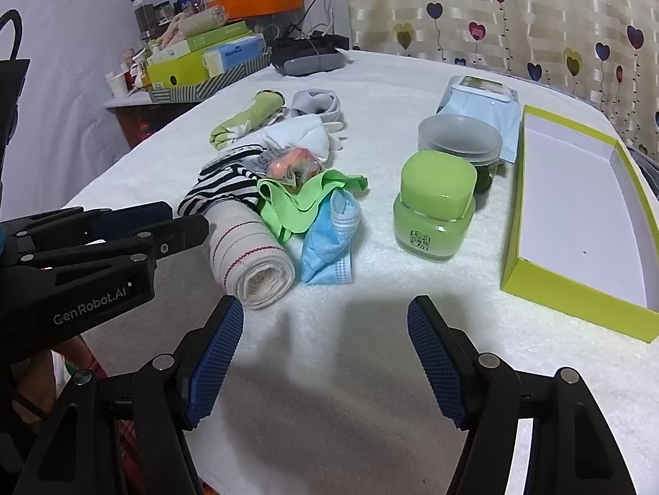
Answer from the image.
Input: To swap the places of the wipes pack and the blue face mask, which way in the image must the wipes pack move, left or right?
A. left
B. right
Output: A
Input: If a pointer landed on the green-lidded jar at (437, 209) when it was meant for the blue face mask, which direction would correct it, right or left?
A. left
B. right
Output: A
Input: Which edge of the photo, right or left, is the wipes pack farther from?
A. left
B. right
Output: A
